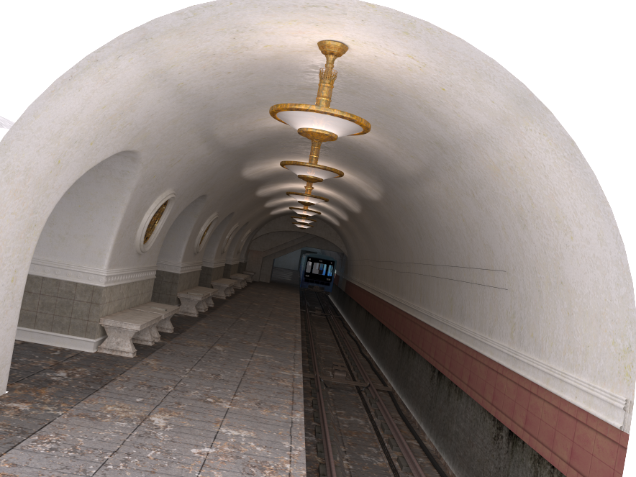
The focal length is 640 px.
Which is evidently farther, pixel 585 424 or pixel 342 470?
pixel 342 470

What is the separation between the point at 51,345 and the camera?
30.3 ft

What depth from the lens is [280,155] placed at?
44.1 feet

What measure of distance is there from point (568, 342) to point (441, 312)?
561 cm

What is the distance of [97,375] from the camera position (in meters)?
7.96

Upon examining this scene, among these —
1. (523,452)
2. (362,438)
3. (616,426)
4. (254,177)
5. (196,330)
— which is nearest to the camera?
(616,426)

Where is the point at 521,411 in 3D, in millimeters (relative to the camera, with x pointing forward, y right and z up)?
(7386, 2357, -2003)

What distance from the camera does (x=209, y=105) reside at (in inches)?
317

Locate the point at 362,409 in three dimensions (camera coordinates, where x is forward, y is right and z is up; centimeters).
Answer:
(1375, 96, -369)

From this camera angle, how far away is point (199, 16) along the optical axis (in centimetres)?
533

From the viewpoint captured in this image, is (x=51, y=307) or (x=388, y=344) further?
(x=388, y=344)

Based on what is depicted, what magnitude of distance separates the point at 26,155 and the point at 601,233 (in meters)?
4.99

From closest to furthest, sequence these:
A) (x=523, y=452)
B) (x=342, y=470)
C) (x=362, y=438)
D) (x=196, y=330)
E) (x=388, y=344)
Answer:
(x=523, y=452) < (x=342, y=470) < (x=362, y=438) < (x=196, y=330) < (x=388, y=344)

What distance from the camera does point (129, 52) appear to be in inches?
215

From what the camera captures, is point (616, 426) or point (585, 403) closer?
point (616, 426)

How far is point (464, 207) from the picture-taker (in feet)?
29.9

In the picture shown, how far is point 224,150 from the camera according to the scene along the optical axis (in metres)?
11.0

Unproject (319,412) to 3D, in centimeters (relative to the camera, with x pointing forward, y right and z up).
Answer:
(1185, 2, -325)

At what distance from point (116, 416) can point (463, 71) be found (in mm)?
4734

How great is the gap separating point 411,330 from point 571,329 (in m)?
8.30

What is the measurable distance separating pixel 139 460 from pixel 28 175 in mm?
2726

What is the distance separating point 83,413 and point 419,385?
27.5ft

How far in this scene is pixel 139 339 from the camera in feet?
34.7
